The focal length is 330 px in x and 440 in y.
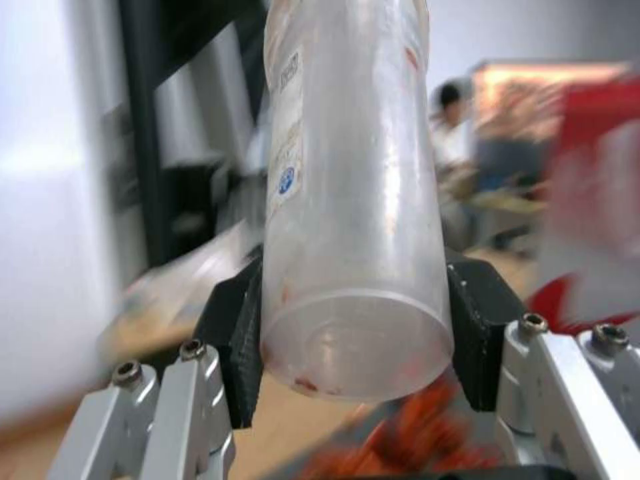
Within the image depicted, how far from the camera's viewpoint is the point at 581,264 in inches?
16.12

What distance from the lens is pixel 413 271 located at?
8.5 centimetres

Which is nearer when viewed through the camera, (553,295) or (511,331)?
(511,331)

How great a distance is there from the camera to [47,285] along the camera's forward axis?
36.4 cm

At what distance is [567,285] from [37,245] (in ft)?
2.10

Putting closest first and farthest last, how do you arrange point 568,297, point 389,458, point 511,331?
point 511,331 → point 389,458 → point 568,297

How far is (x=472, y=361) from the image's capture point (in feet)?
0.28

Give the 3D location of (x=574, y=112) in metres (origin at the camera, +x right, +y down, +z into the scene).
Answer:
(0.315, -0.121, 0.396)

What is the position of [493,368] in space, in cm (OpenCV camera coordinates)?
(4.4, 2.4, 8.2)

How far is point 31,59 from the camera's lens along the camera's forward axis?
0.37 metres

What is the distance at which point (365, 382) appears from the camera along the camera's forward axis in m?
0.10

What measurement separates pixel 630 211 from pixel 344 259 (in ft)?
1.47

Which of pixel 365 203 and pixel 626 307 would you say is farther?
pixel 626 307

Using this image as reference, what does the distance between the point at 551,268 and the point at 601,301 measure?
59 millimetres

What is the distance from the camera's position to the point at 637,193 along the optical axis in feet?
1.17

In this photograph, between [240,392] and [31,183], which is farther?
[31,183]

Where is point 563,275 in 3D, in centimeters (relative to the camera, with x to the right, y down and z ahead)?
(32.6, 3.2, 42.8)

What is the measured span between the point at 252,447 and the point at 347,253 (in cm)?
38.1

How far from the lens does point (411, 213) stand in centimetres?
9.0

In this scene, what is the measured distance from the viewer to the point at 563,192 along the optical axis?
41.4 centimetres

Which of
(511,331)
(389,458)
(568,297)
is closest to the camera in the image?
(511,331)

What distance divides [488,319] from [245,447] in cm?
39.2

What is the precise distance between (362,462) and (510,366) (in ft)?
1.05
